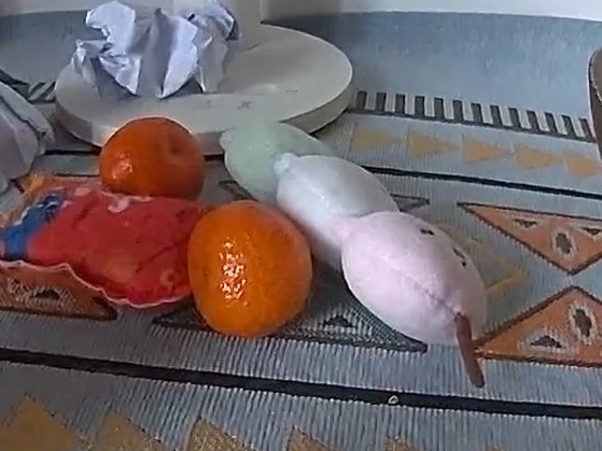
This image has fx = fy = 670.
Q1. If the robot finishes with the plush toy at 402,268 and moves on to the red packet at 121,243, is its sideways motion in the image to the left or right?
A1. Left.

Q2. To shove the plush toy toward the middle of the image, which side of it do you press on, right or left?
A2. Right.

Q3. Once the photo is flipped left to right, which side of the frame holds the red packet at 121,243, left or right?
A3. Right.

